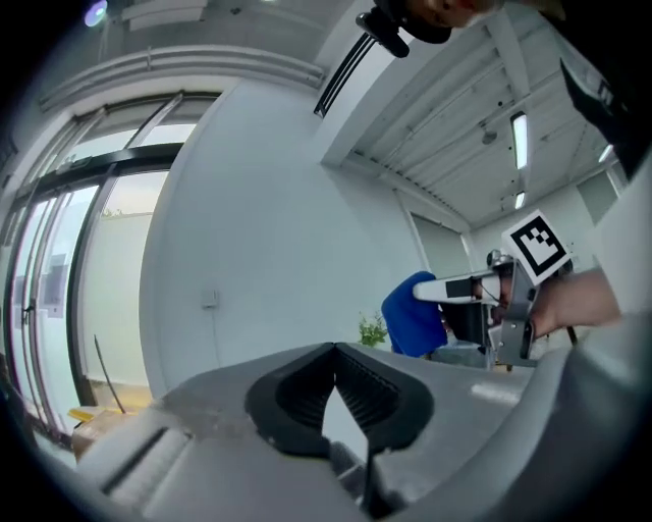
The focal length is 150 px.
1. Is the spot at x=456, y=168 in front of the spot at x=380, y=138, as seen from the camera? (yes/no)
no
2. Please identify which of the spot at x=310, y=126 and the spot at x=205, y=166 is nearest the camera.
the spot at x=205, y=166
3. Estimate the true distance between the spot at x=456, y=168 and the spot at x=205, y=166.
~2.82 m
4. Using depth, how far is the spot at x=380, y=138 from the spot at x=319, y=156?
~0.68 m
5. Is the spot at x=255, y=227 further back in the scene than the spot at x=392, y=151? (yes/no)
no
